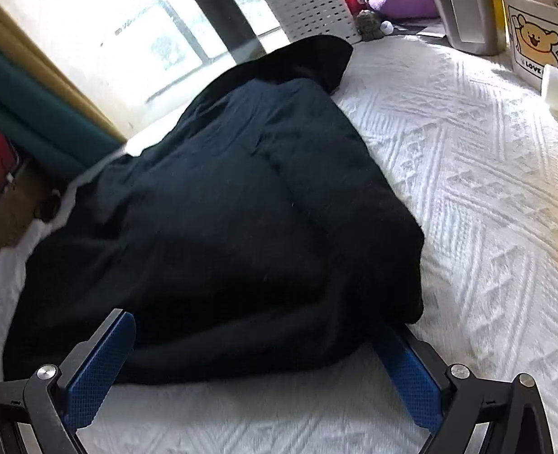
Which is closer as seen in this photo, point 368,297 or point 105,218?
point 368,297

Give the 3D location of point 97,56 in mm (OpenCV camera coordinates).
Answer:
(-371, -365, 413)

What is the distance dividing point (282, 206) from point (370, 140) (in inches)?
3.48

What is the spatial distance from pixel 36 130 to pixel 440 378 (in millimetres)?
716

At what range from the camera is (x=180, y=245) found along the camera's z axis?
16.6cm

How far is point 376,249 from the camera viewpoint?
0.098 metres

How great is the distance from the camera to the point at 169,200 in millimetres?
202

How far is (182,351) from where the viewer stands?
13.4 centimetres

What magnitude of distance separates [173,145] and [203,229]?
0.640 ft

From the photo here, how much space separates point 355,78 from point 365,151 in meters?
0.153

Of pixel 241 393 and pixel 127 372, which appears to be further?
pixel 127 372

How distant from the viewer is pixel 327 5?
269mm

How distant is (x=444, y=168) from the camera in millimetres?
146

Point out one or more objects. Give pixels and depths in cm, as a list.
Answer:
- bedspread (460, 157): 14.4 cm

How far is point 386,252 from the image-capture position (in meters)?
0.096

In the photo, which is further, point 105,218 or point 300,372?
point 105,218

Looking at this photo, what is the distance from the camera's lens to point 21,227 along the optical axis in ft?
1.494

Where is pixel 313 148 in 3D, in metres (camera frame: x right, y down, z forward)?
(0.021, -0.046, 0.161)
